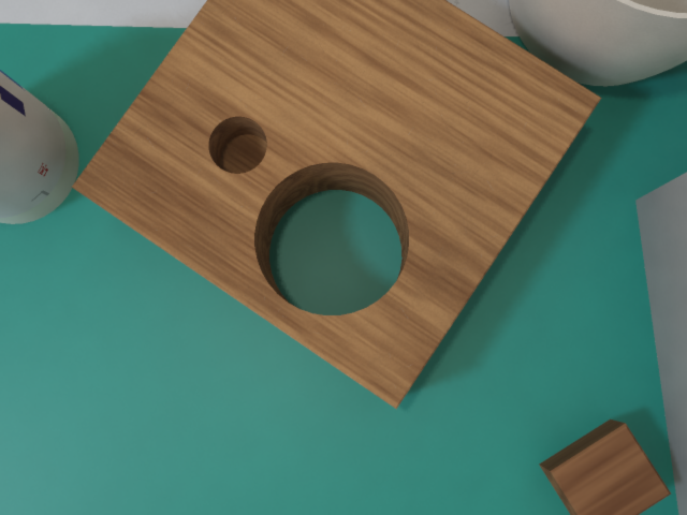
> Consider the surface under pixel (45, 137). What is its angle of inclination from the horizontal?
90°
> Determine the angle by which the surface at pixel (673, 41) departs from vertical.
1°
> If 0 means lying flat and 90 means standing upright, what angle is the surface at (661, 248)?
90°
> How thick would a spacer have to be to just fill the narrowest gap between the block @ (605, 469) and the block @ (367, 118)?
6.1 cm
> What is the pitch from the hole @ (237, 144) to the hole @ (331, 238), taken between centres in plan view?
4.7 cm
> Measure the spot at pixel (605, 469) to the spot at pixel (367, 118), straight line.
15.4 cm
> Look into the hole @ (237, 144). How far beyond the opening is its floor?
2.3 cm
